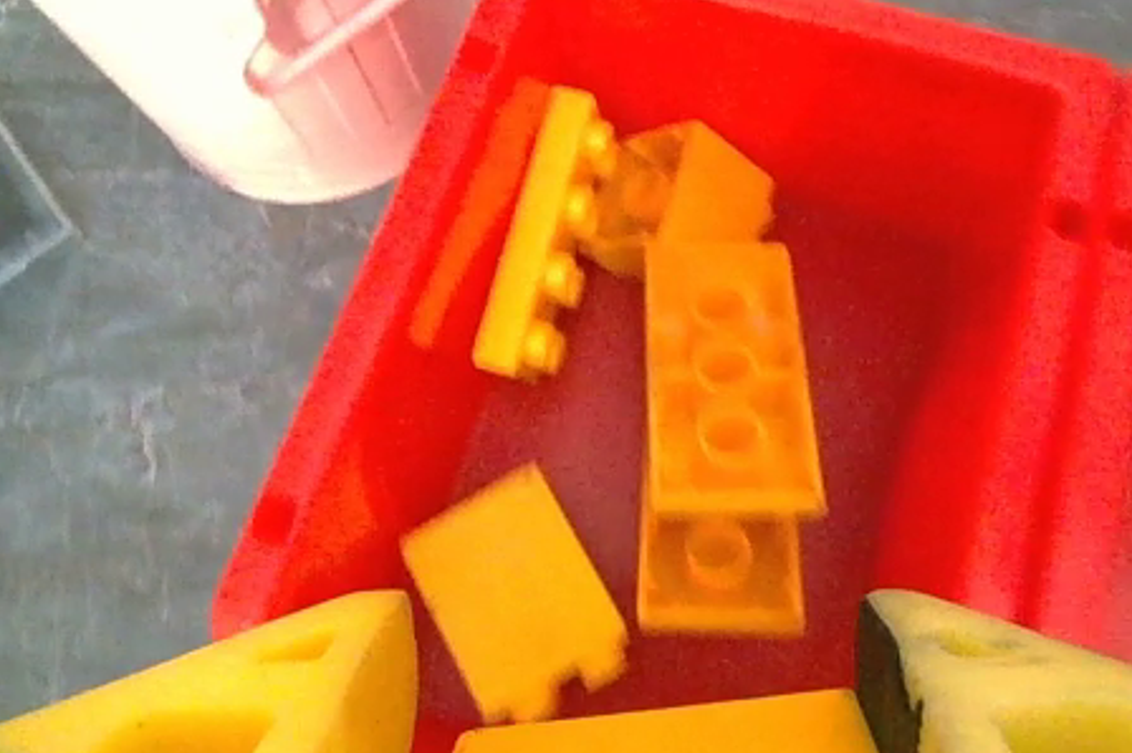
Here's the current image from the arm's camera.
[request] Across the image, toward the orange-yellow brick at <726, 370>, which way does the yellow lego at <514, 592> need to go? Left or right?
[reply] right
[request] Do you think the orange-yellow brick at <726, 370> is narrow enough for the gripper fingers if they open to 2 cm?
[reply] no
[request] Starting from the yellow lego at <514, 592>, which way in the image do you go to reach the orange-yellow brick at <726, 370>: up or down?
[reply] up
